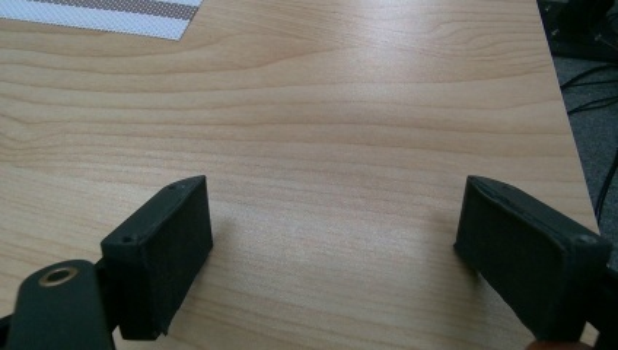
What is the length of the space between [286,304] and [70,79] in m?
0.132

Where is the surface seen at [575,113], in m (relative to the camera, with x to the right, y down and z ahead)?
(0.838, -0.194, 0.988)

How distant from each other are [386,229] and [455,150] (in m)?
0.042

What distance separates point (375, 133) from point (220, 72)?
72mm

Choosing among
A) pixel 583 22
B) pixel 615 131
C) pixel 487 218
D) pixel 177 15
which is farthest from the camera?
pixel 583 22

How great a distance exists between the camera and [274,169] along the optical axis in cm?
11.4

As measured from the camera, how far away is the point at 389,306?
0.092 metres

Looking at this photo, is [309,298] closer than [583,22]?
Yes

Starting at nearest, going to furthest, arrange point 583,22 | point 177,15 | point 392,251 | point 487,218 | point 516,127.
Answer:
point 487,218
point 392,251
point 516,127
point 177,15
point 583,22

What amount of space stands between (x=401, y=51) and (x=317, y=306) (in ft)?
0.374

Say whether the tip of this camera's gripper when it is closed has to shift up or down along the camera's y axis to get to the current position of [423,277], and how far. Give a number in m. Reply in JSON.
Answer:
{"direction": "down", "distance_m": 0.025}

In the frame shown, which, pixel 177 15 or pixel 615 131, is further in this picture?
pixel 615 131

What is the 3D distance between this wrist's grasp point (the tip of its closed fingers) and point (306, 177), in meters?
0.011

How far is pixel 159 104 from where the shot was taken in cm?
12.9

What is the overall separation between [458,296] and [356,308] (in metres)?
0.031

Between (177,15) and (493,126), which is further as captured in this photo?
(177,15)

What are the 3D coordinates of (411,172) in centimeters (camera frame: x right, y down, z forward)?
(3.7, -0.1, 11.3)

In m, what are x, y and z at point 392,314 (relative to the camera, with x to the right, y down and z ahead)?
(0.024, 0.040, 0.091)

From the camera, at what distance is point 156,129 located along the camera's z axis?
123 mm

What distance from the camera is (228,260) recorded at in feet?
0.324

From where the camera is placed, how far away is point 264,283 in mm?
95

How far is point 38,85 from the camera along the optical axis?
134mm

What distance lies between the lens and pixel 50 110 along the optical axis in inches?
5.03

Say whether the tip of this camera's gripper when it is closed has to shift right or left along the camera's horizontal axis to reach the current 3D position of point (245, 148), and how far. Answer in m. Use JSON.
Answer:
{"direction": "left", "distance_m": 0.032}

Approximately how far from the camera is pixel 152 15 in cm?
15.6

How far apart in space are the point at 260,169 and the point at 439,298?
0.233 ft

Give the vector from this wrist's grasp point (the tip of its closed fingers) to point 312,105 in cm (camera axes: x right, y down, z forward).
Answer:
(-0.7, -3.4, 1.6)
